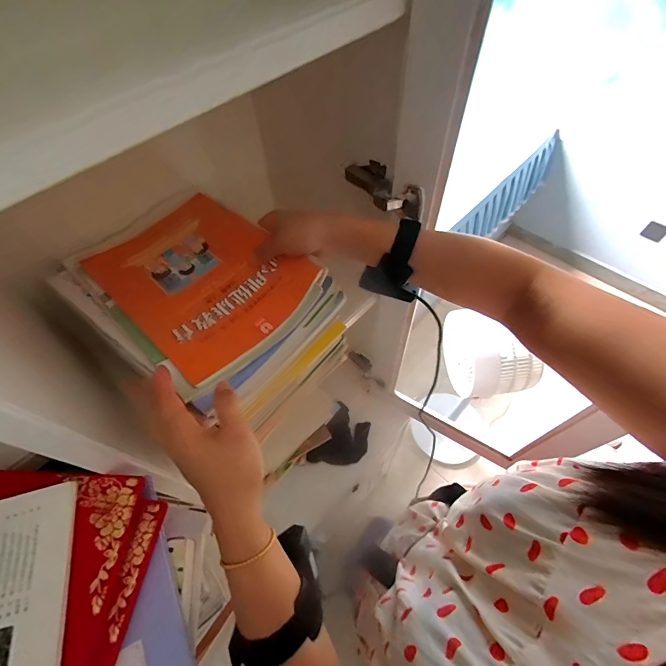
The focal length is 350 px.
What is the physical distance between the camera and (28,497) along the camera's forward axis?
26.8cm

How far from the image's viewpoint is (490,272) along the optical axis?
1.096 feet

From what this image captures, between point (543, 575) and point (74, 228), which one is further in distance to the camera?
point (74, 228)

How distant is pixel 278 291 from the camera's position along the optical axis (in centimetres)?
39.0

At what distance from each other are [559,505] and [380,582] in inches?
10.99

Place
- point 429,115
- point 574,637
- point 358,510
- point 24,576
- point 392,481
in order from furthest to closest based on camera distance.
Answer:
point 392,481 → point 358,510 → point 429,115 → point 24,576 → point 574,637

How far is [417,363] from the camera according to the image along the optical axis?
1164 millimetres

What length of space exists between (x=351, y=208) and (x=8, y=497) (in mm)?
473

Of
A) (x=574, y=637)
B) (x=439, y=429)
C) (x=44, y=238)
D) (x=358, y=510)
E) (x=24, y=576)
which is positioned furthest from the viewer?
(x=358, y=510)

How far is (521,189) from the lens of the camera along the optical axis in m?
1.639

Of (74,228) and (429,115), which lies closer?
(429,115)

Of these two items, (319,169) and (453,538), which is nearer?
(453,538)

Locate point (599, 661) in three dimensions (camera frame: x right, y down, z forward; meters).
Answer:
(0.125, 0.154, 0.162)

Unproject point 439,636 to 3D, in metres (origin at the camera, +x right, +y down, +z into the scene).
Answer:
(0.069, 0.197, 0.224)

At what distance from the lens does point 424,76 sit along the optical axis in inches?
11.86

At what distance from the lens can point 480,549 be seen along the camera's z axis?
0.859 ft

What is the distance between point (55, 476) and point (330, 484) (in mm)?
1092

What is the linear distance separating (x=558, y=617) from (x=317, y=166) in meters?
0.495

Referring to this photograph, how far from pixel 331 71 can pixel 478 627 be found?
19.59 inches

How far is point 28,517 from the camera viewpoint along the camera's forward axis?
0.263 meters

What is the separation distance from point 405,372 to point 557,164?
3.898 ft

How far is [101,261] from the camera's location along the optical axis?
441mm

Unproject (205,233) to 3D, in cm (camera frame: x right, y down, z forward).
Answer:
(-16.8, -13.1, 45.7)
